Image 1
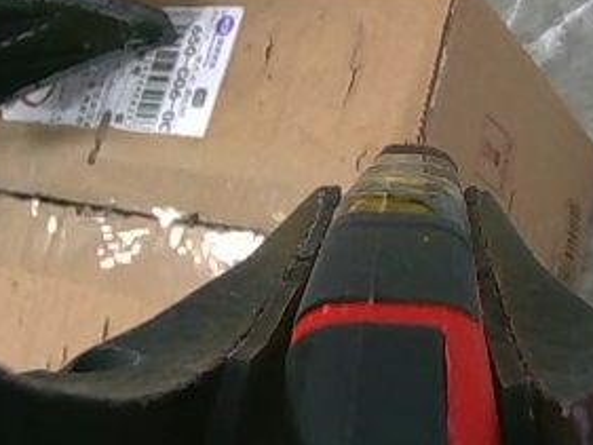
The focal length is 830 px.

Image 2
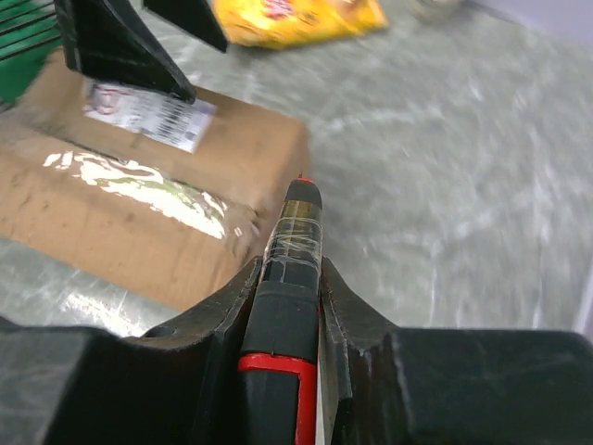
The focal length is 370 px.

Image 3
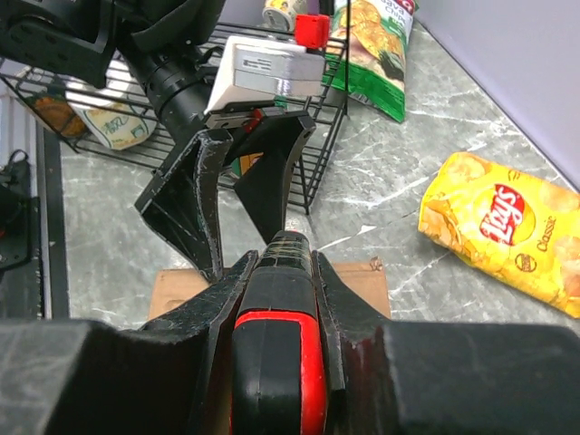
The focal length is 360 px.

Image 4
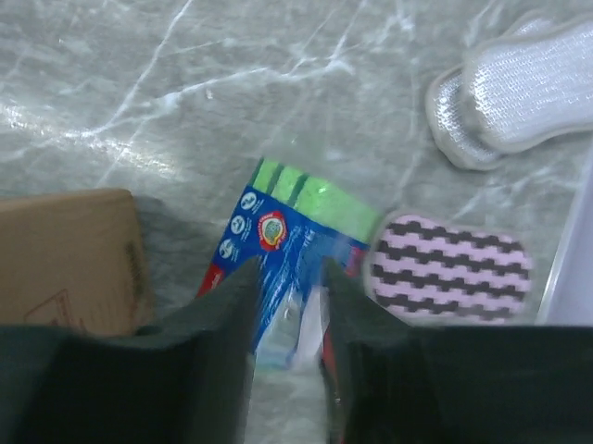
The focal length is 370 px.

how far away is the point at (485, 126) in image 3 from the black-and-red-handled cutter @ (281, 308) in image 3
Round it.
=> ~23 inches
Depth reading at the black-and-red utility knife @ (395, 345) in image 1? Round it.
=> 3 inches, roughly.
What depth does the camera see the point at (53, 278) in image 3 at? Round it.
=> Approximately 20 inches.
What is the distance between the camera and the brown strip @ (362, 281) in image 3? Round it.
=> Approximately 11 inches.
